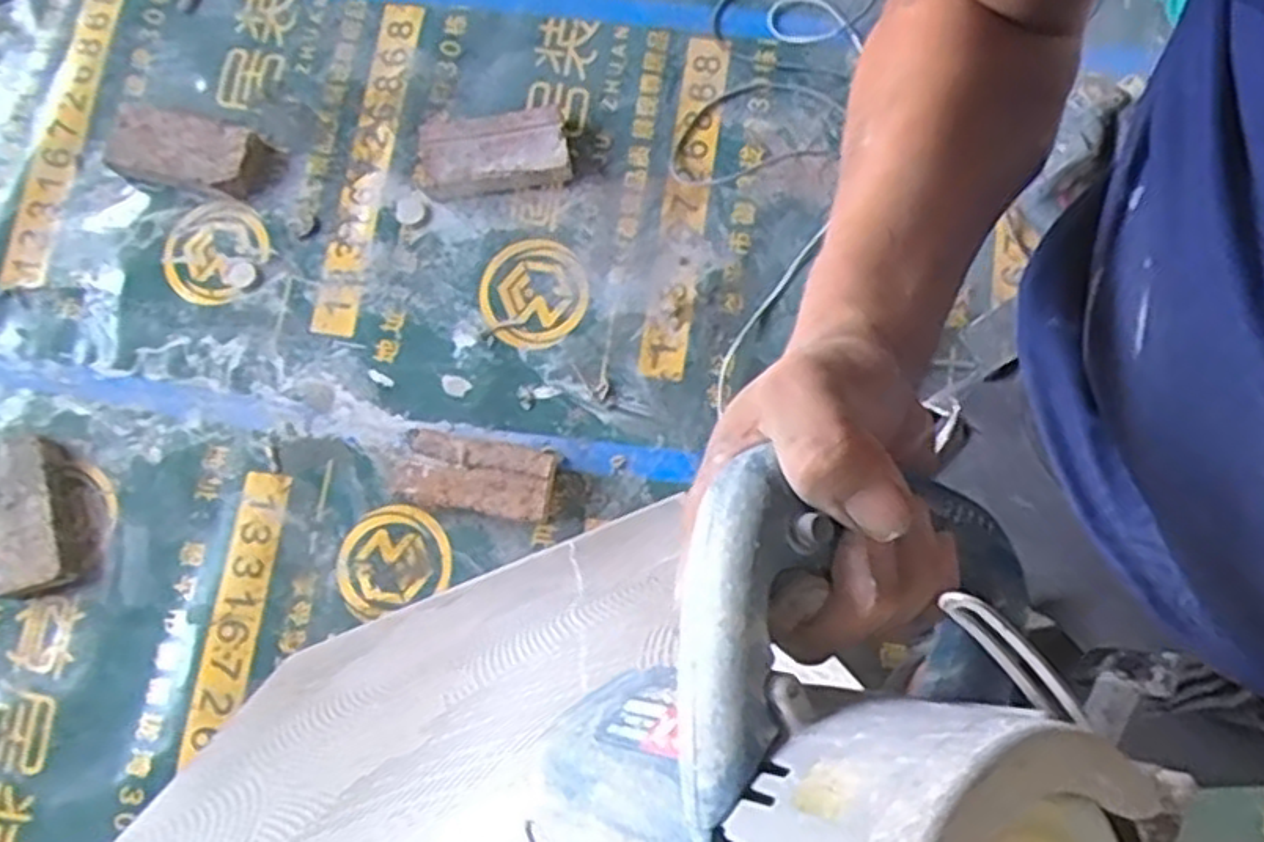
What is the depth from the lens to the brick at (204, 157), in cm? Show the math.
Opposite edges: (109, 136), (282, 166)
Actual size parallel to the image plane ≈ 26.2 cm
Apparent size = √((282 − 109)² + (166 − 136)²) = 176 px
Focal length ≈ 920 px
Distance = focal length × actual size / apparent size = 920 × 26.2 / 176 = 137.0 cm
